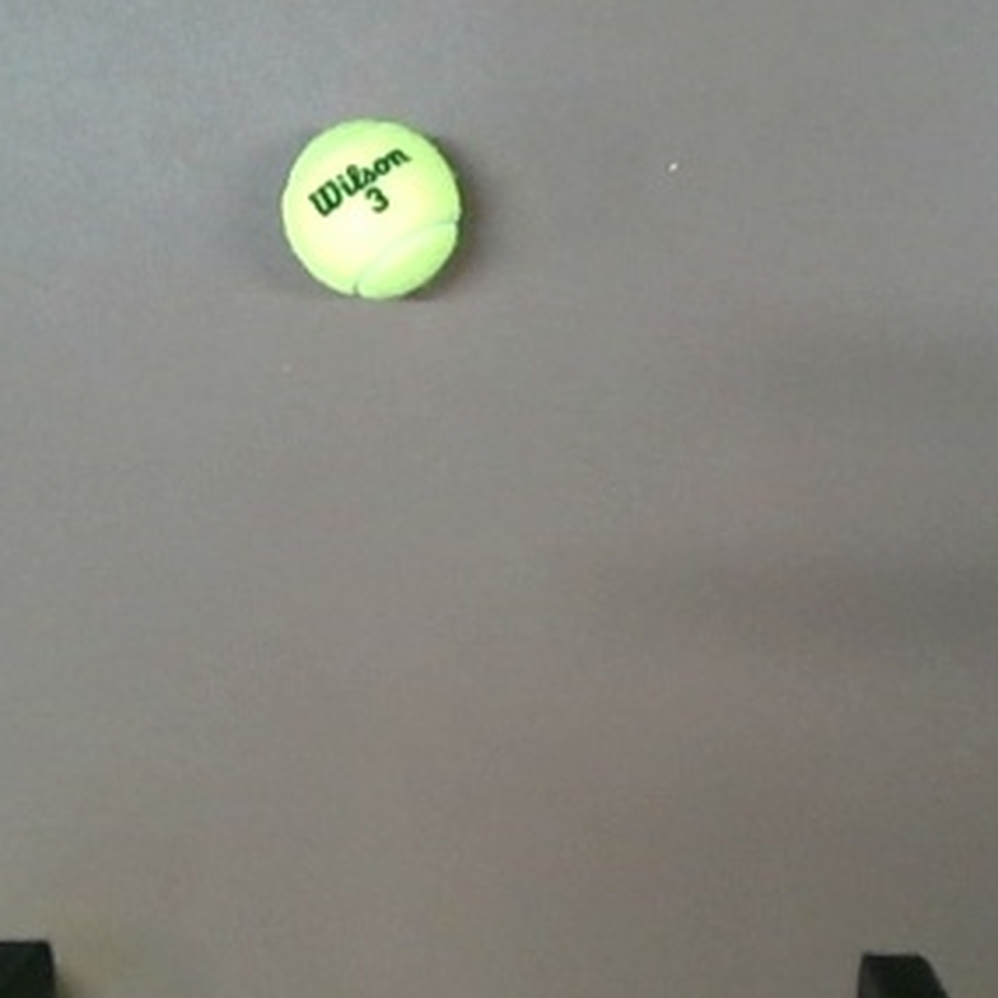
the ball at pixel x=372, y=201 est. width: 67 millimeters
